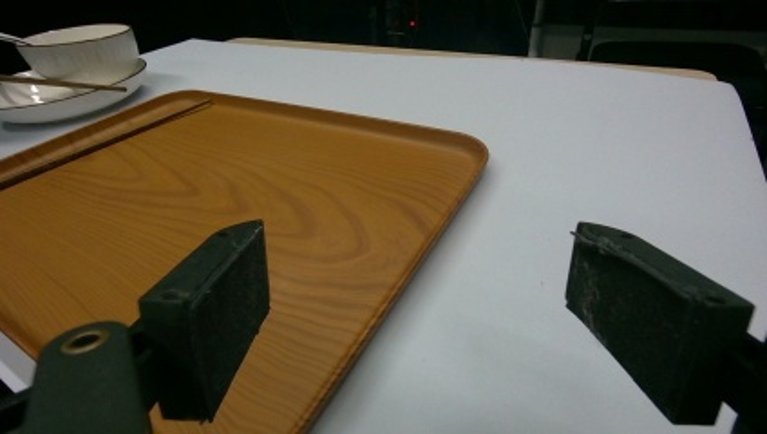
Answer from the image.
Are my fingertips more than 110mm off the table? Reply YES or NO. NO.
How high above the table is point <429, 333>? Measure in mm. Its height is 0mm.
